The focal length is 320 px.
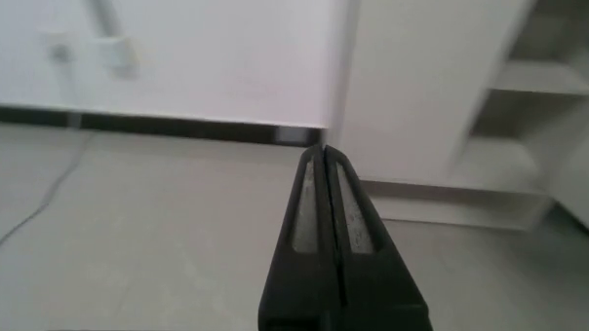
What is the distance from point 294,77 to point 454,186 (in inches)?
15.92

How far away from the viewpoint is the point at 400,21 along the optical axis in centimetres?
41.2

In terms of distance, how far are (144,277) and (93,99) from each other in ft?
1.59

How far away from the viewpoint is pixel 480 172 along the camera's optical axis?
2.017 ft

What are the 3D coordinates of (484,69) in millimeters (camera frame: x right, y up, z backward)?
(269, 136, -447)

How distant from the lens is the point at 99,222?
2.108 feet

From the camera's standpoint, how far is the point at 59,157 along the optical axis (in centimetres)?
77.0

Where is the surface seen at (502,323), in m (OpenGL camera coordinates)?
(0.354, -0.270, -0.527)

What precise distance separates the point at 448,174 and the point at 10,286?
0.81m

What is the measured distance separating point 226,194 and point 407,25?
486 mm

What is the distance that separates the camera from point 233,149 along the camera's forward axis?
0.81 meters

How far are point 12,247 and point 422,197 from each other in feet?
2.72

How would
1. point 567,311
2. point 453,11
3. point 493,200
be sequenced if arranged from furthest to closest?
point 493,200
point 567,311
point 453,11

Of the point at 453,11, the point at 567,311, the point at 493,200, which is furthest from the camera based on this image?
the point at 493,200

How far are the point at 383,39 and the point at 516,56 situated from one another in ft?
1.14

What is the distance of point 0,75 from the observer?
760 mm

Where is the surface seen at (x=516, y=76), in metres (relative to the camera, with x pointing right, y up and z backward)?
(0.383, 0.154, -0.542)

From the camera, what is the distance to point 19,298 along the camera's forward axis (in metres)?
0.53

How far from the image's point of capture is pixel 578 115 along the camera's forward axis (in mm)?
526

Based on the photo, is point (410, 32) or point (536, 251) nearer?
point (410, 32)

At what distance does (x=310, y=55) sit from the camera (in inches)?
26.87

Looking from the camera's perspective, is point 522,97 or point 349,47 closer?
point 349,47

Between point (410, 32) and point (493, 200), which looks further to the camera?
point (493, 200)
